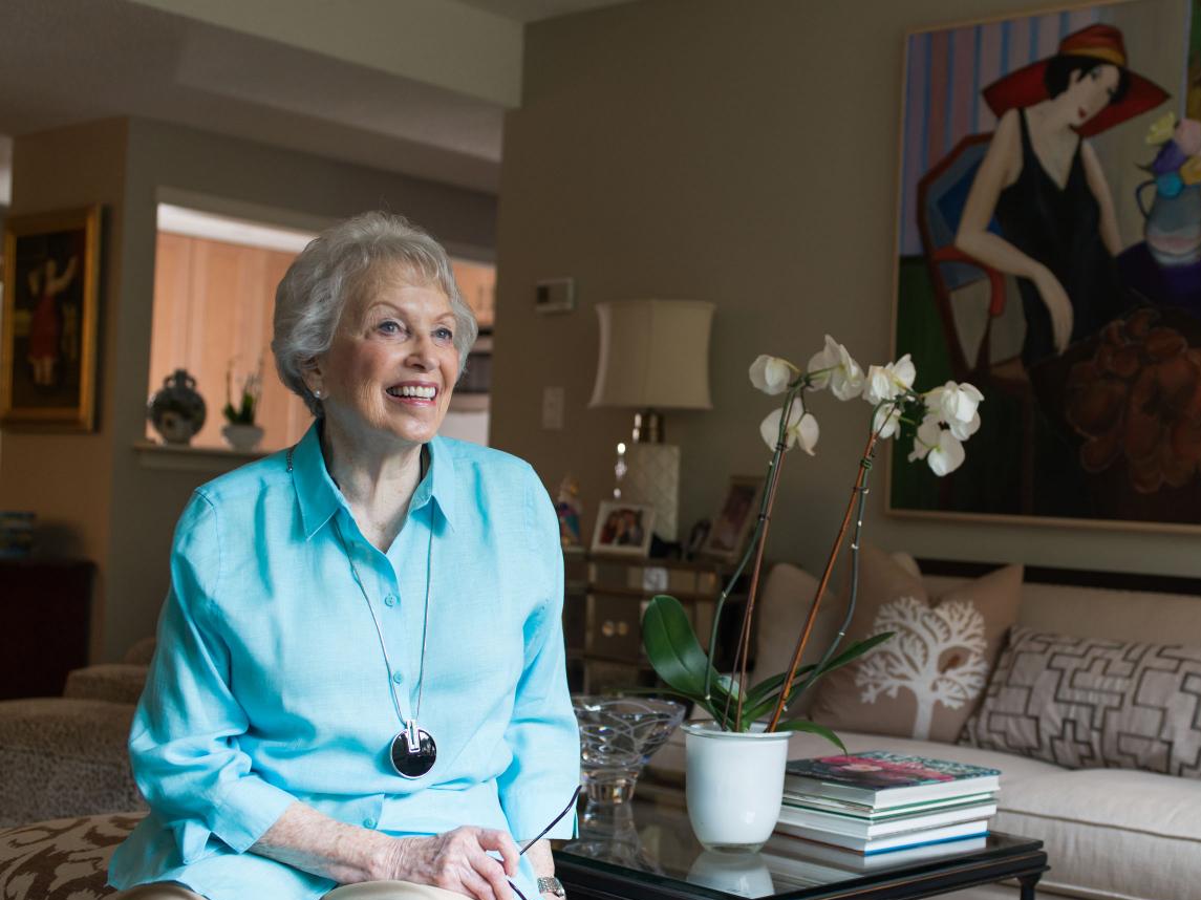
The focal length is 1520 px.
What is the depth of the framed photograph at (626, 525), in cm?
455.5
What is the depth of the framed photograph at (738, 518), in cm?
444.9
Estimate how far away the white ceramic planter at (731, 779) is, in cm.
221.9
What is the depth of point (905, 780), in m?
2.391
